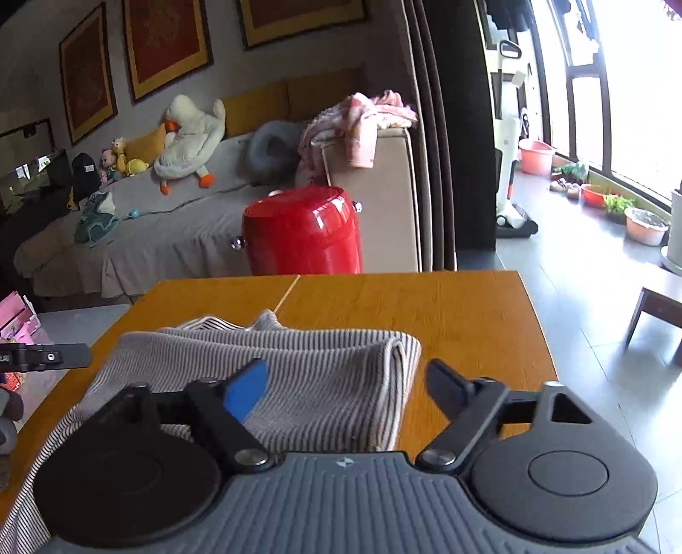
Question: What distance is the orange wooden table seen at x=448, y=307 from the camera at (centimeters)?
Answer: 29cm

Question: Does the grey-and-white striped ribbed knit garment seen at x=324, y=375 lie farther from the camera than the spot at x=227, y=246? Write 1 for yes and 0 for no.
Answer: 0

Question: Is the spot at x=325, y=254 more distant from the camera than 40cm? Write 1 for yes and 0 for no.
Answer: 1

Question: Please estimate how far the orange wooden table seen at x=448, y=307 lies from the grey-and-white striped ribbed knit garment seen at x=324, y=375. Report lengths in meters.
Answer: 0.16m

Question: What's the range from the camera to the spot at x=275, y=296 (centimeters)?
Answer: 36cm

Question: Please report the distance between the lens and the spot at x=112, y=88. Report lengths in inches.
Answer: 57in

